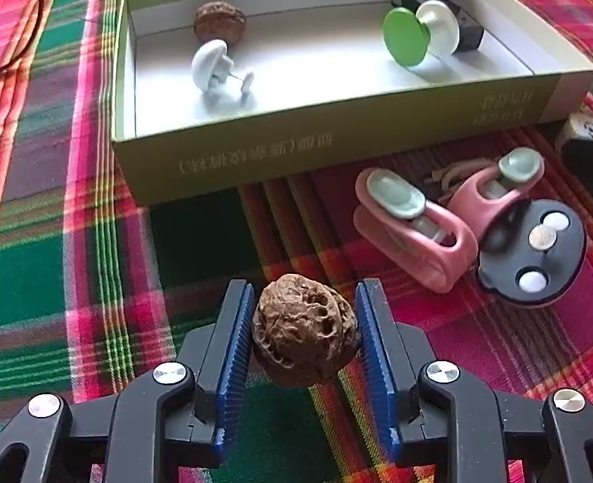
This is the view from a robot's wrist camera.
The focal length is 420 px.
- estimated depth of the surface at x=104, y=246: 15.2 cm
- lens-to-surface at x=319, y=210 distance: 16.3 cm
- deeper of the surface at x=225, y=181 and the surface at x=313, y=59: The surface at x=313, y=59
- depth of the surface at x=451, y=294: 14.4 cm
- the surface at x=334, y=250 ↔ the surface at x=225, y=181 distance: 4.8 cm
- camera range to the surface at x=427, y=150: 18.3 cm
